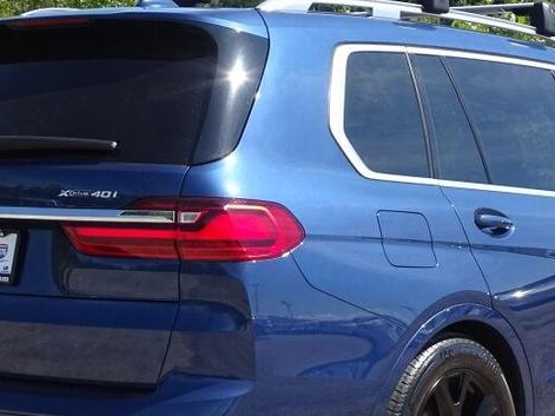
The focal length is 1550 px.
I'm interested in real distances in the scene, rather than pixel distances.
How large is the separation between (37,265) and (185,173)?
53 cm

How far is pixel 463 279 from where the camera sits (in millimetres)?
4850

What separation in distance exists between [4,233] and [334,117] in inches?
41.3

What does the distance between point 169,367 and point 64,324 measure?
13.3 inches

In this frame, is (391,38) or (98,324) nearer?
(98,324)

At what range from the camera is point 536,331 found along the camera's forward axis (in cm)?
522

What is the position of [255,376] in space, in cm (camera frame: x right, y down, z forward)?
(-6, 46, 424)

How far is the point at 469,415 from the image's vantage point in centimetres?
500

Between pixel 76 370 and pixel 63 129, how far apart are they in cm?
73

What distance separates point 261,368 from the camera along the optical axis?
4242 millimetres

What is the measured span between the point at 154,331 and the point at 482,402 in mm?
1287

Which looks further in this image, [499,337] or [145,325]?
[499,337]

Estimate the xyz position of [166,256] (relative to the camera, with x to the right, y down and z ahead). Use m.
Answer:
(-0.30, 0.13, 4.26)

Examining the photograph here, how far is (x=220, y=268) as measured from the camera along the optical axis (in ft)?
13.9

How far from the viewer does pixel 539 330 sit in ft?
17.2

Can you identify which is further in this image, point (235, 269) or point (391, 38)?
point (391, 38)

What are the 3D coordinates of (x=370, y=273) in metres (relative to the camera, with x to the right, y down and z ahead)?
(0.27, 0.19, 4.53)

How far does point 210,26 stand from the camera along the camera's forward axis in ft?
15.2

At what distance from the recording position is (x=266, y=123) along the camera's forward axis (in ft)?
14.7

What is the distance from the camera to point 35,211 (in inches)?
175

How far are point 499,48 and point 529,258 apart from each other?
0.89m
